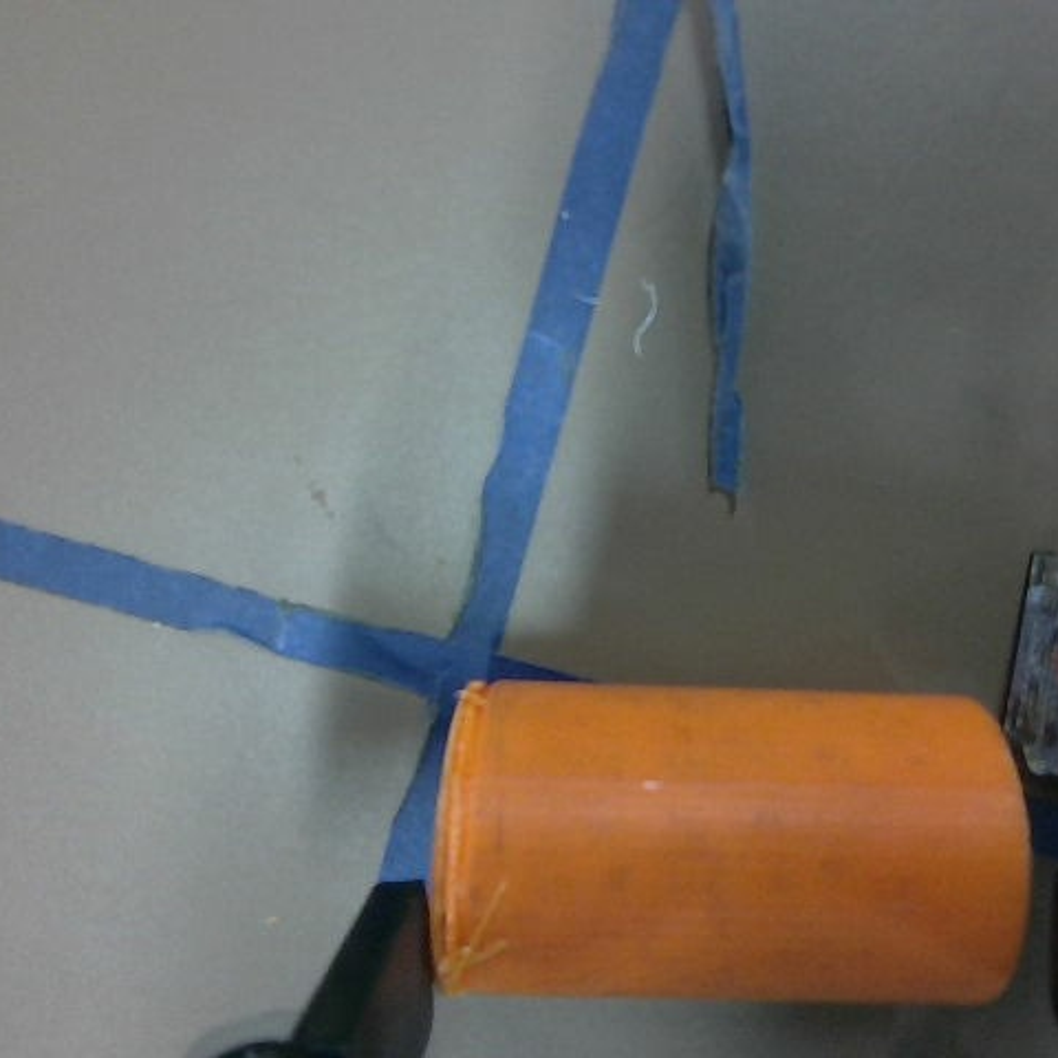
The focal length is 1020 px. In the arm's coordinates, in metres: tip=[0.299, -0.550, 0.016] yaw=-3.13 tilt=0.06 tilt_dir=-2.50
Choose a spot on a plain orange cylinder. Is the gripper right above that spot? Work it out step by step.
Plain orange cylinder: pixel (737, 845)
Spot straight below the gripper: (731, 899)
Offset right in the image ≈ -0.002 m
Offset up in the image ≈ 0.017 m
Image right, in the arm's axes = (cos(yaw), sin(yaw)) = (cos(-3.13), sin(-3.13)) = (-1.000, -0.012)
Image up, in the arm's axes = (-sin(yaw), cos(yaw)) = (0.012, -1.000)
Move = offset right * image right + offset up * image up = -0.002 * (-1.000, -0.012) + 0.017 * (0.012, -1.000) = (0.002, -0.017) m
Goal = tip + move = (0.299, -0.550) + (0.002, -0.017) = (0.301, -0.567) m
Distance to move = sqrt(0.002^2 + (-0.017)^2) = 0.017 m
Lined up (within 0.02 m)? 0.017 < 0.02, so yes
